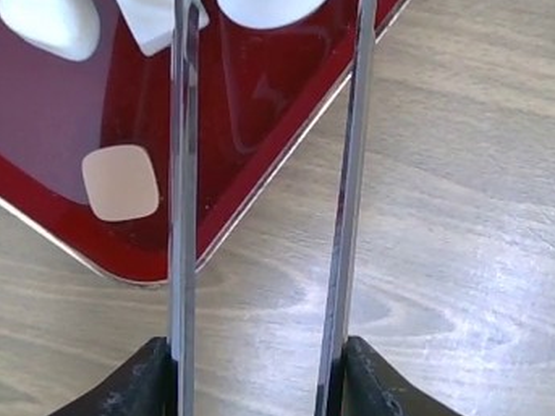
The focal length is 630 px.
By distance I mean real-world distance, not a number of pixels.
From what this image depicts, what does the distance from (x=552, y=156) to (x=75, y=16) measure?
0.594 feet

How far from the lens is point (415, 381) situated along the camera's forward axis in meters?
0.265

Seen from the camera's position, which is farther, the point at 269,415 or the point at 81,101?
the point at 269,415

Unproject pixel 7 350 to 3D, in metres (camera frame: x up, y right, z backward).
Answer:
(-0.062, -0.117, -0.266)

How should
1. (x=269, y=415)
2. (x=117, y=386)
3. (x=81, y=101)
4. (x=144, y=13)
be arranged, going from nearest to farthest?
(x=117, y=386)
(x=144, y=13)
(x=81, y=101)
(x=269, y=415)

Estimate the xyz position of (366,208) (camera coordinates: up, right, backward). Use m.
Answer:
(0.000, 0.035, -0.250)

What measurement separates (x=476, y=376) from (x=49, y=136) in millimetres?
199

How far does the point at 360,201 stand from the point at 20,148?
13.3cm

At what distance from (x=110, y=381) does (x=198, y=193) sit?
138 mm

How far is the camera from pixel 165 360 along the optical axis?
5.10 inches

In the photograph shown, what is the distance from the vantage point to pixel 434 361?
26.3 cm

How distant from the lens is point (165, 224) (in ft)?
0.814

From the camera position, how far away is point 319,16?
233mm

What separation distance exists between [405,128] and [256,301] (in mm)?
90

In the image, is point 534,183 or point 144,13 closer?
point 144,13

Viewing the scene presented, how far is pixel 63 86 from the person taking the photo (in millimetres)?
240

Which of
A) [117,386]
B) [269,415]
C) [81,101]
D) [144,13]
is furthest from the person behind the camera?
[269,415]

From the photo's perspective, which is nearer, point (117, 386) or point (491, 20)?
point (117, 386)

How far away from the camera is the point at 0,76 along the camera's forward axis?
240mm

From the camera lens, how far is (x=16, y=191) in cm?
23.9

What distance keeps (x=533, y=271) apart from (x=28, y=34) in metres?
0.209

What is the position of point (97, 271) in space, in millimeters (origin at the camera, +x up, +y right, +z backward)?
(-24, -67, -234)

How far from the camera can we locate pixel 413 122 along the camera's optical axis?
243 millimetres
